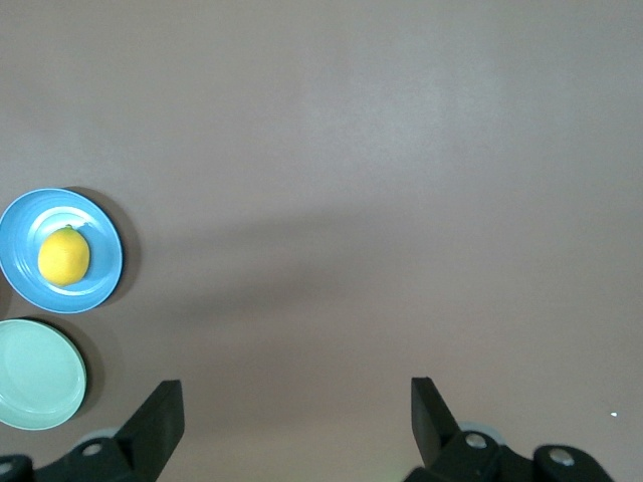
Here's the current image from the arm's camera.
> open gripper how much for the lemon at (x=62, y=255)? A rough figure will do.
Probably around 8 cm.
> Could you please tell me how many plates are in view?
Two plates.
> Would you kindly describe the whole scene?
A blue plate holding a yellow lemon sits at the left edge of a plain greyish surface, with an empty pale mint-green plate just below it. The black fingers of a gripper reach in from the bottom of the view. The rest of the surface is mostly bare, with soft shadows and reflections.
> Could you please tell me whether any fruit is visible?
Yes, there is a piece of fruit in view.
